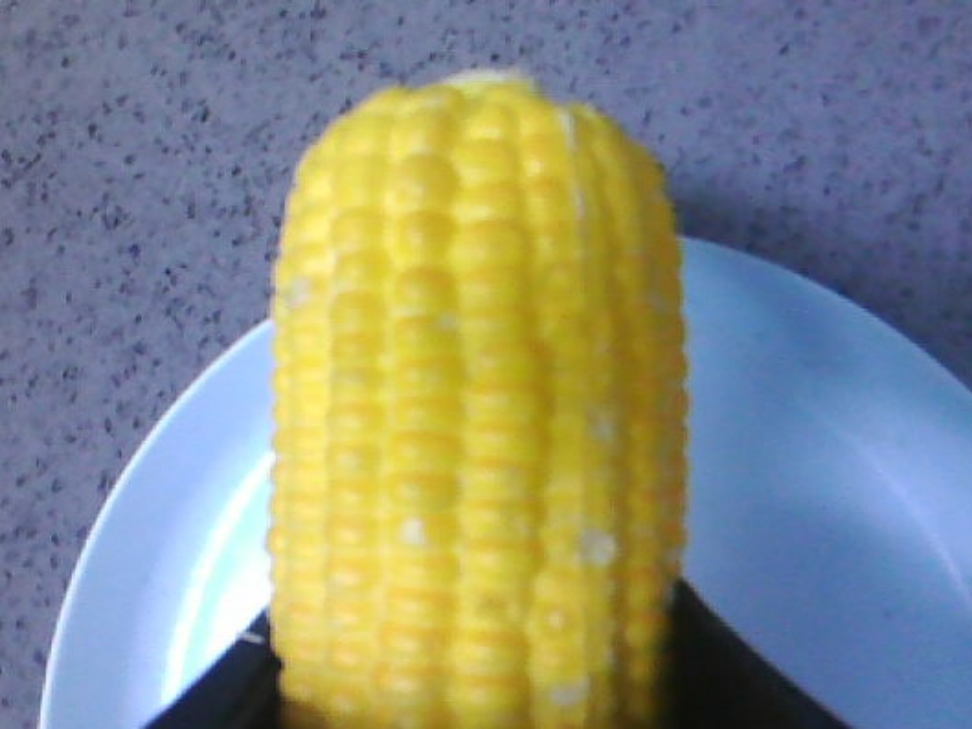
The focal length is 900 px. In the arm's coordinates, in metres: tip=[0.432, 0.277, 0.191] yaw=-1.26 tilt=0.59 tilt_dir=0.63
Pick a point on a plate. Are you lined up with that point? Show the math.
Plate: at (871, 524)
Going straight down, the gripper lands at: (487, 667)
Offset right in the image ≈ 0.058 m
Offset up in the image ≈ 0.020 m
Image right, in the arm's axes = (cos(yaw), sin(yaw)) = (cos(-1.26), sin(-1.26)) = (0.306, -0.952)
Image up, in the arm's axes = (-sin(yaw), cos(yaw)) = (0.952, 0.306)
Move = offset right × image right + offset up × image up = 0.058 × (0.306, -0.952) + 0.020 × (0.952, 0.306) = (0.037, -0.049) m
Goal = tip + move = (0.432, 0.277) + (0.037, -0.049) = (0.469, 0.228) m
Distance to move = √(0.037² + (-0.049)²) = 0.061 m
Lined up (within 0.02 m)? 0.061 ≥ 0.02, so no
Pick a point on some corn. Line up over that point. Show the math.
Corn: at (476, 533)
Going straight down, the gripper lands at: (487, 667)
Offset right in the image ≈ 0.006 m
Offset up in the image ≈ 0.014 m
Image right, in the arm's axes = (cos(yaw), sin(yaw)) = (cos(-1.26), sin(-1.26)) = (0.306, -0.952)
Image up, in the arm's axes = (-sin(yaw), cos(yaw)) = (0.952, 0.306)
Move = offset right × image right + offset up × image up = 0.006 × (0.306, -0.952) + 0.014 × (0.952, 0.306) = (0.015, -0.001) m
Goal = tip + move = (0.432, 0.277) + (0.015, -0.001) = (0.447, 0.276) m
Distance to move = √(0.015² + (-0.001)²) = 0.015 m
Lined up before the move (within 0.02 m)? 0.015 < 0.02, so yes
